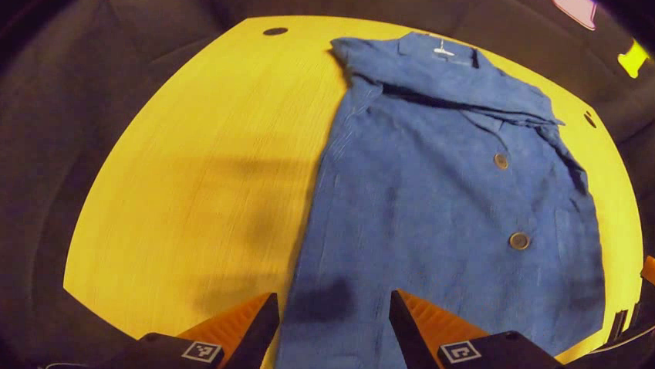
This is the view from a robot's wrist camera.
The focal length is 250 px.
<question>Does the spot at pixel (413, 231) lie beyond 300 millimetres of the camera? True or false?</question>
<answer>False.</answer>
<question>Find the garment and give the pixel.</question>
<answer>(441, 206)</answer>
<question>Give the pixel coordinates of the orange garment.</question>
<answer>I'd need a view that shows the orange garment, and this one doesn't.</answer>
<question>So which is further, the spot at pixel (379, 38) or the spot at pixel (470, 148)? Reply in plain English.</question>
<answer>The spot at pixel (379, 38), by depth.</answer>
